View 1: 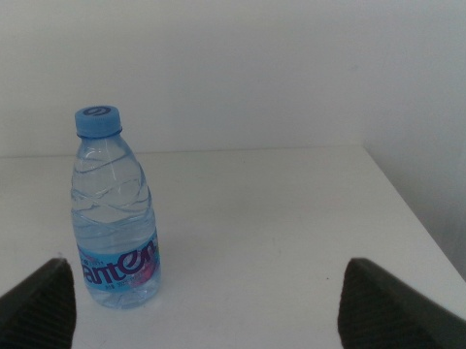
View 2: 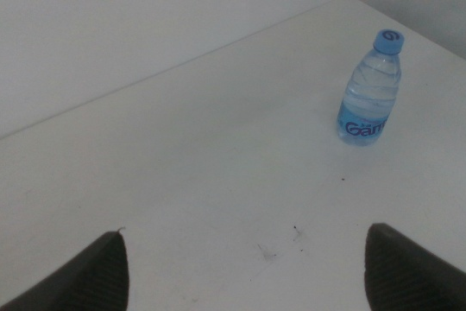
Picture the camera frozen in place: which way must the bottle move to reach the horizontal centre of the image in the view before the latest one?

Right.

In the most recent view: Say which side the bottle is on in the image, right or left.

Right.

